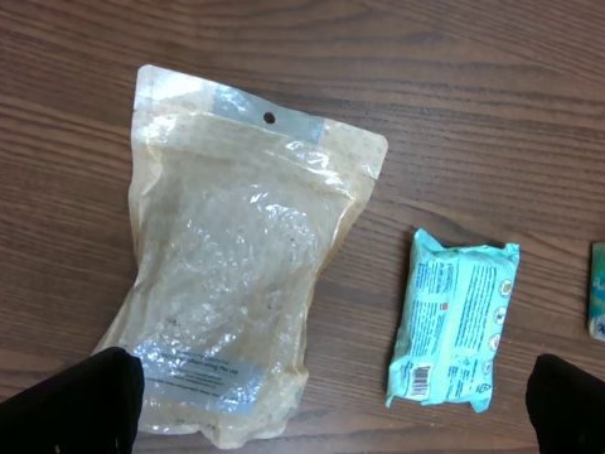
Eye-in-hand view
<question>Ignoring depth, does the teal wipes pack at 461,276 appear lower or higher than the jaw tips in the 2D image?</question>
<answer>higher</answer>
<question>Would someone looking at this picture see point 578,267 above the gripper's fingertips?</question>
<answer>yes</answer>
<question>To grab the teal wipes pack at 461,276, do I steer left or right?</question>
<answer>right</answer>
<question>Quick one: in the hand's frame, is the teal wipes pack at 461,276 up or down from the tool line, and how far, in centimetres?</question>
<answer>7.8 centimetres down</answer>
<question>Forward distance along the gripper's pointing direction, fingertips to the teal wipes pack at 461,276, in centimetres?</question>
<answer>16.2 centimetres</answer>
